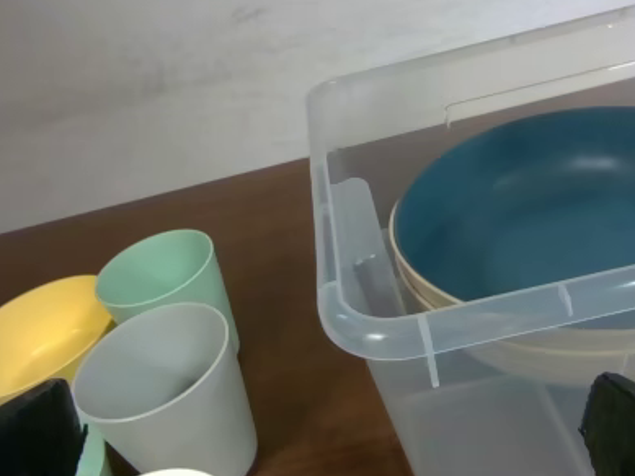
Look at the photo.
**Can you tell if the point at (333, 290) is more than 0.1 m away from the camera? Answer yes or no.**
yes

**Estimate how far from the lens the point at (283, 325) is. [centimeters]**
38.8

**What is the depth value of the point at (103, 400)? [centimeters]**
26.0

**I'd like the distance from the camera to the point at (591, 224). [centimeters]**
34.0

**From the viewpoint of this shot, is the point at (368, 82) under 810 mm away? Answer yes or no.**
yes

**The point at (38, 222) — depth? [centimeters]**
65.7

